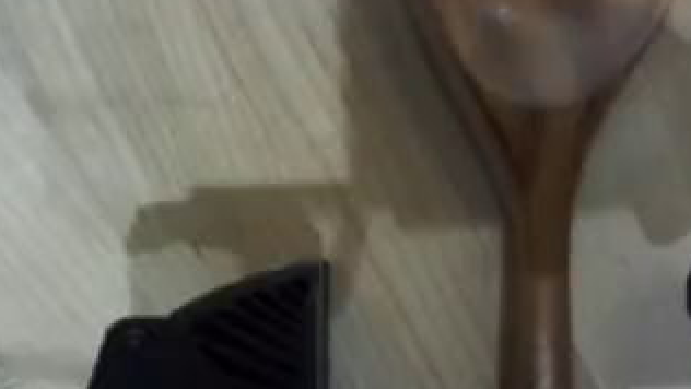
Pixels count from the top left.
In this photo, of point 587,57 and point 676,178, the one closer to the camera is point 587,57.
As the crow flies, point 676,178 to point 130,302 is 149 millimeters.
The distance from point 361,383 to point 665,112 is 109 millimeters.
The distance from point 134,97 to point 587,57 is 104 millimeters.
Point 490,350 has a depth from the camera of 223 millimeters.
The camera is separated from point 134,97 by 192 millimeters.
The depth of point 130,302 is 205 millimeters.
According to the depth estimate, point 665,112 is 211 millimeters from the camera.
